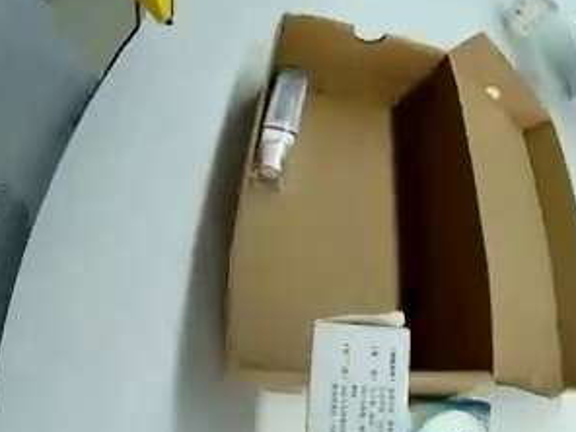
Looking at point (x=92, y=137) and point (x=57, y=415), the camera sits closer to point (x=57, y=415).
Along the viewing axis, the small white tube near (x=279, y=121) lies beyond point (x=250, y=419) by 8.7 cm.
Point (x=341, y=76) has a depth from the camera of 37.8 cm.
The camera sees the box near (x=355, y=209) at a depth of 33.8 cm.
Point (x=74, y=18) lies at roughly 156.7 cm from the camera.
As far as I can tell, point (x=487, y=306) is 22.1 cm from the camera.
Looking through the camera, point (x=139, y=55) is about 39.7 cm away.
